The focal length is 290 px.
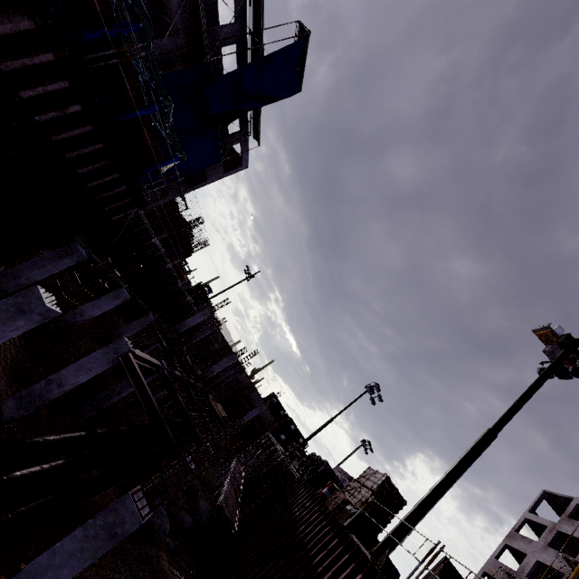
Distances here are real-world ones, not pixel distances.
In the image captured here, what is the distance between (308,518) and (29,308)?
11.4 meters

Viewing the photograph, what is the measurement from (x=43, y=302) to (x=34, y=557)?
25.7 ft

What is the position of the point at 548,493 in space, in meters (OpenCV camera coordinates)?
(31.81, 25.04, 35.53)

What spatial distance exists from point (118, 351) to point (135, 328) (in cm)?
1116

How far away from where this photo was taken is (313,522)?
1045 cm

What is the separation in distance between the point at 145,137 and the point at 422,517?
13968 millimetres

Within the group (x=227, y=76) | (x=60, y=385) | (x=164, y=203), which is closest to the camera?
(x=60, y=385)

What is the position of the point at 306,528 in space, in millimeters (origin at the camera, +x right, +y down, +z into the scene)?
(599, 8569, 10367)

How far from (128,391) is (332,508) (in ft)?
37.4

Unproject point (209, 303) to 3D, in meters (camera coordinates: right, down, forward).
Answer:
(-11.87, 2.08, 42.94)

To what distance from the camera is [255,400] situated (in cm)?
5475

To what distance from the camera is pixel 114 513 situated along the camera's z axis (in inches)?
208

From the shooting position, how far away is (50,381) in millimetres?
10383

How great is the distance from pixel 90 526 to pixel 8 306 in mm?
4900

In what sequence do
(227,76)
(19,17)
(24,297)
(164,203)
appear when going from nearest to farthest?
(19,17) < (24,297) < (227,76) < (164,203)

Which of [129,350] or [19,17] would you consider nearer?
[19,17]

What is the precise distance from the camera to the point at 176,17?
55.3 ft

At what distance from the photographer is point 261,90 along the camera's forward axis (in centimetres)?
2162

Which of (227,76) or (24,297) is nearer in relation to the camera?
(24,297)

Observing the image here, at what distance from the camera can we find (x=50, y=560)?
4.94m

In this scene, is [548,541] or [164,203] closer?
[164,203]

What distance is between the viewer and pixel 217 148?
24.0 meters

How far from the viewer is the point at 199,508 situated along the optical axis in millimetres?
16516
